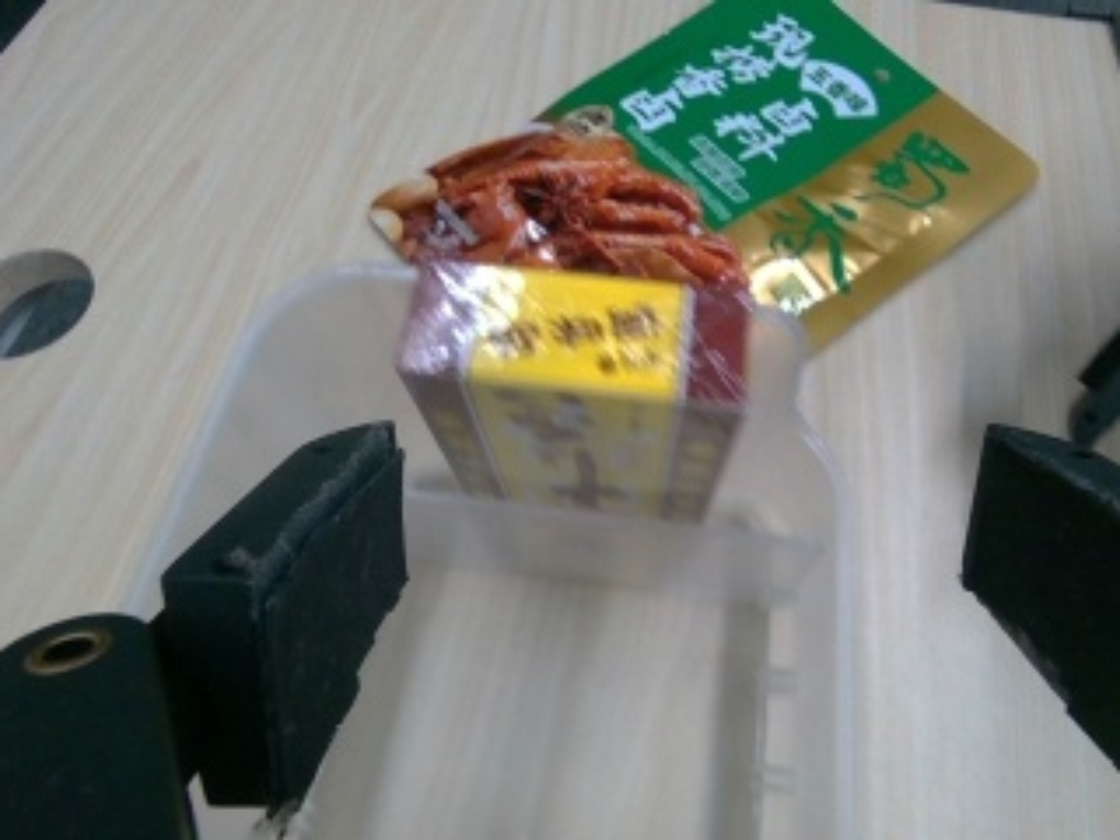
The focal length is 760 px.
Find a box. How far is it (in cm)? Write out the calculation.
Position in the image: (572, 372)
Endpoints: (401, 373), (743, 407)
Size in the image = √((743 − 401)² + (407 − 373)²) = 344 px
Real size ≈ 5.8 cm
Distance from the camera = focal length × real size / size in the image = 760 × 5.8 / 344 = 12.8 cm
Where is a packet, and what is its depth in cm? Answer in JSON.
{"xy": [761, 162], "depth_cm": 30.7}
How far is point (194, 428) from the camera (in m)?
0.26
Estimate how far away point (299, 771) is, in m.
0.07
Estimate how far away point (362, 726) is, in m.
0.21
